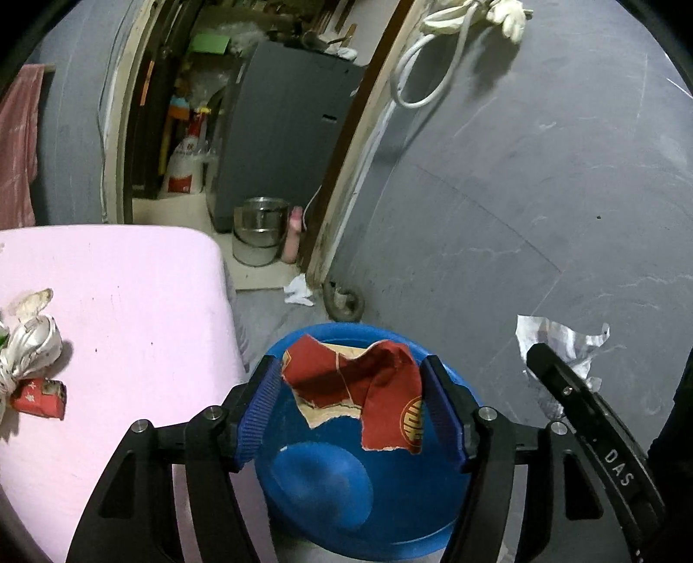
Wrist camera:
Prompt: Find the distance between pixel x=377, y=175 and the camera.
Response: 78.2 centimeters or so.

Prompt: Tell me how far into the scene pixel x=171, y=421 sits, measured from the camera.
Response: Approximately 10.4 centimeters.

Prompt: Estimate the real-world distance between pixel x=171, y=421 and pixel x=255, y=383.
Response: Close to 6.8 centimeters.

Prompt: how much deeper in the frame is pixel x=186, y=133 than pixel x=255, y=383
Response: About 98.0 centimeters.

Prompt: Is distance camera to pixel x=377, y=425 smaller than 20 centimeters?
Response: Yes

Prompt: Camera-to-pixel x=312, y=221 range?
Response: Somewhere near 95.4 centimeters.

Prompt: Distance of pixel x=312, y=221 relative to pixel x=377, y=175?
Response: The distance is about 30.2 centimeters.

